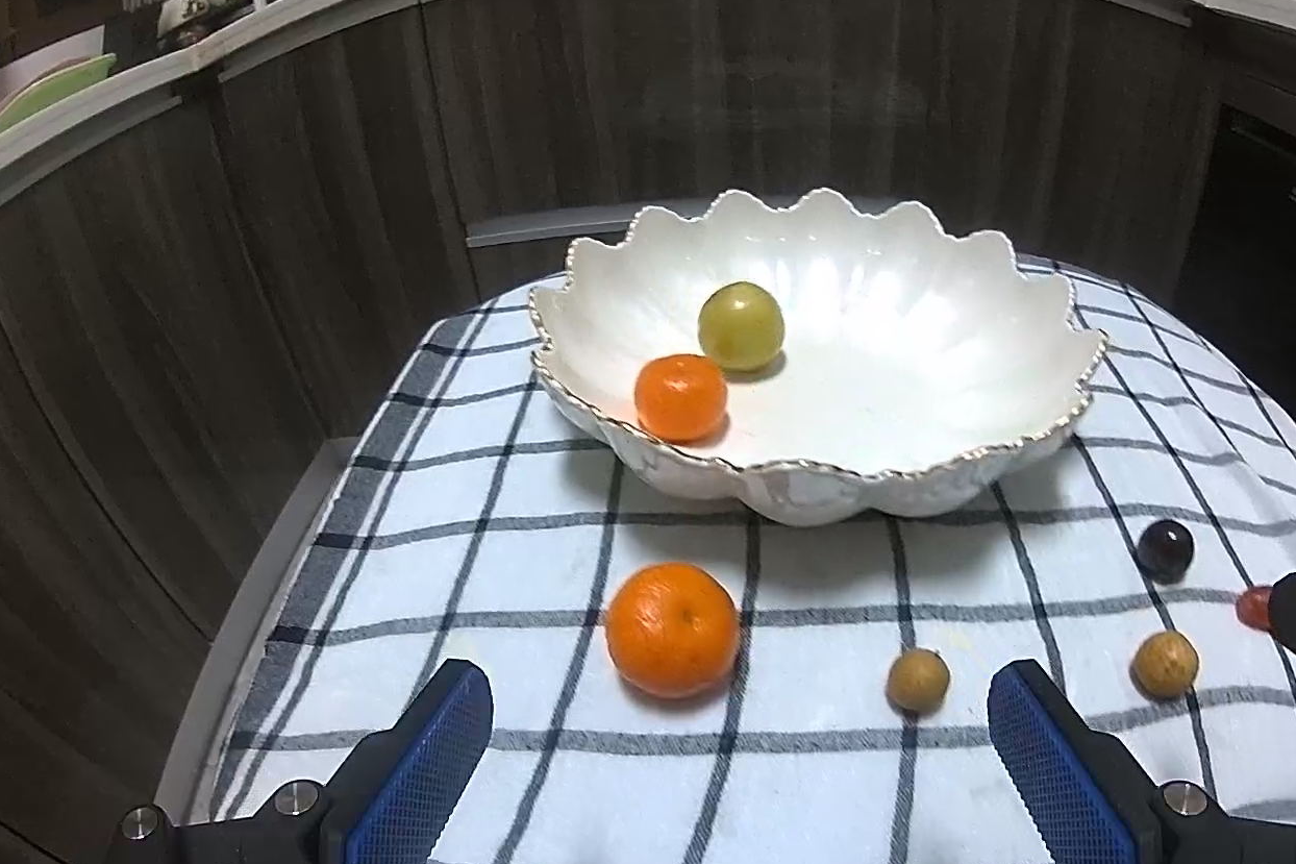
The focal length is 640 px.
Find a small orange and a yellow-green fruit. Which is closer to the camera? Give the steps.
Small orange: pixel (674, 632), depth ≈ 19.9 cm
Yellow-green fruit: pixel (744, 325), depth ≈ 32.3 cm
Comparison: 19.9 < 32.3
Answer: small orange
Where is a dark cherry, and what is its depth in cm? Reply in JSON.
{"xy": [1166, 542], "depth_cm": 23.3}
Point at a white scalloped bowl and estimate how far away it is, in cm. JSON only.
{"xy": [929, 373], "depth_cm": 35.3}
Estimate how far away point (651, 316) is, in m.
0.370
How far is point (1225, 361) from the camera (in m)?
0.376
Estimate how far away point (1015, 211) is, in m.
0.716
